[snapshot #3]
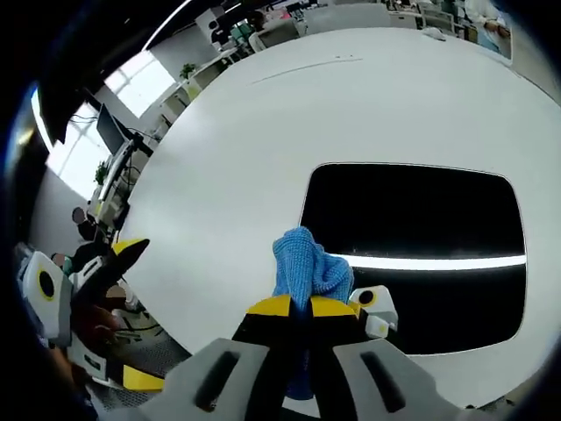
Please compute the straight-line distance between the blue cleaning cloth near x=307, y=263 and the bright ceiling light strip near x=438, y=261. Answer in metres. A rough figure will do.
about 0.11 m
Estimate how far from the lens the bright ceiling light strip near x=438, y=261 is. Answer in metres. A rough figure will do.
about 0.11 m
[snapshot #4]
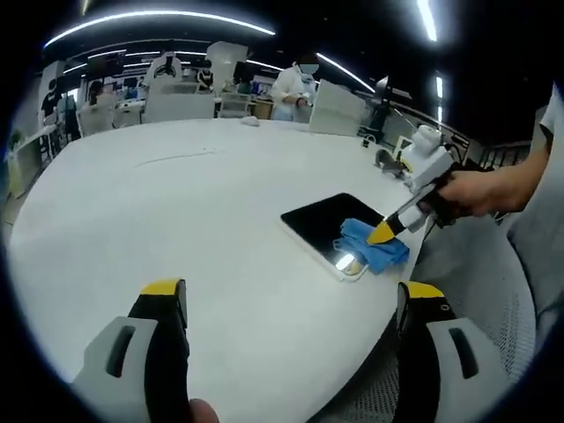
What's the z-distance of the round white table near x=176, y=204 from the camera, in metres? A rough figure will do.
about 0.30 m
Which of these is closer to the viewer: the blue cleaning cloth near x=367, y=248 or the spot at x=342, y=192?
the blue cleaning cloth near x=367, y=248
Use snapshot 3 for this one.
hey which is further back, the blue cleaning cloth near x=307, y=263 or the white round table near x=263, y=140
the white round table
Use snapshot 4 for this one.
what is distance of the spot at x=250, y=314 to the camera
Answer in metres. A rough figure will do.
about 0.18 m
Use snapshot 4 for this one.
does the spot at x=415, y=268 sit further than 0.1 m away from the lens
yep
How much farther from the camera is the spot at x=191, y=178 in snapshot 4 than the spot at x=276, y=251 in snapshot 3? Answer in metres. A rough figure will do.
0.25 m
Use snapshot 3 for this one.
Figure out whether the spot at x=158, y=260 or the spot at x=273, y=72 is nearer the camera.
the spot at x=158, y=260
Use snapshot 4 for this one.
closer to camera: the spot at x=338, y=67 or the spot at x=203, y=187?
the spot at x=203, y=187
